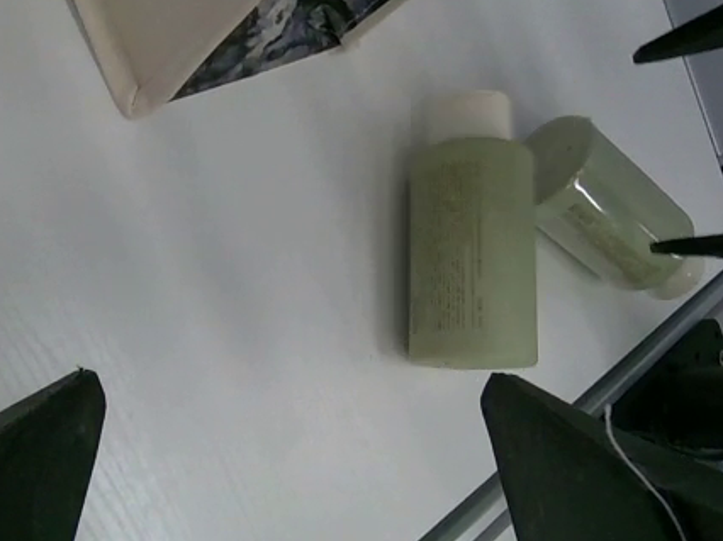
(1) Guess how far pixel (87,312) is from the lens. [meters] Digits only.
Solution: 0.282
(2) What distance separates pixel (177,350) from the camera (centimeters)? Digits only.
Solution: 30.4
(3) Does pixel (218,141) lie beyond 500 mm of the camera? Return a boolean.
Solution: false
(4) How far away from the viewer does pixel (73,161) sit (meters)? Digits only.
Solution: 0.290
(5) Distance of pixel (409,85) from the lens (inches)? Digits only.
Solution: 16.7
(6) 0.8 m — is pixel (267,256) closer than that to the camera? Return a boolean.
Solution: true
